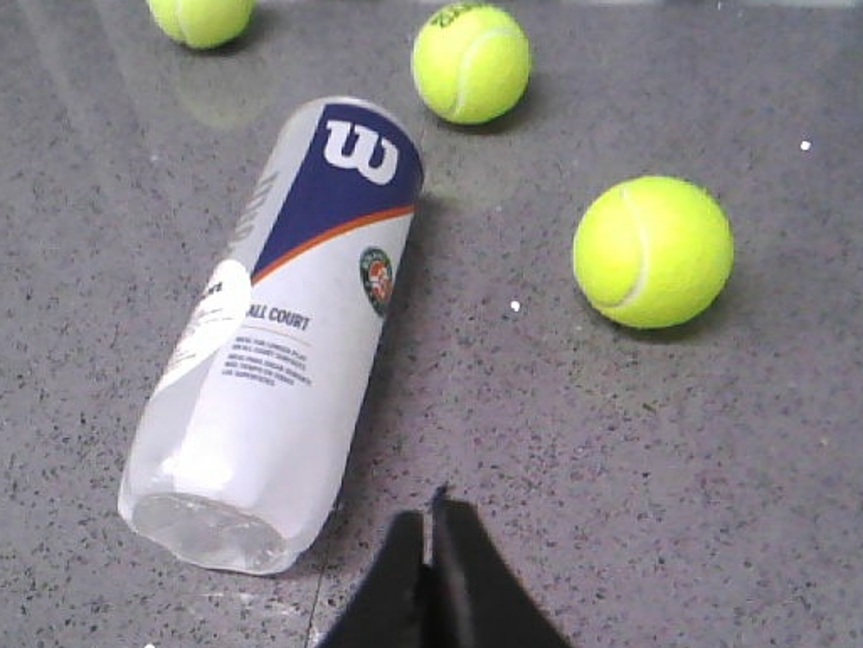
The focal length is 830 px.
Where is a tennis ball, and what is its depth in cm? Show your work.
Pixel: (653, 243)
Opposite edges: (572, 252), (732, 252)
Apparent span = 732 - 572 = 160 px
Physical span ~ 6.6 cm
Depth = focal length * physical span / apparent span = 830 * 6.6 / 160 = 34.2 cm
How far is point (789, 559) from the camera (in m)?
0.301
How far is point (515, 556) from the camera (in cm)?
30.7
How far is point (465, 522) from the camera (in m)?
0.108
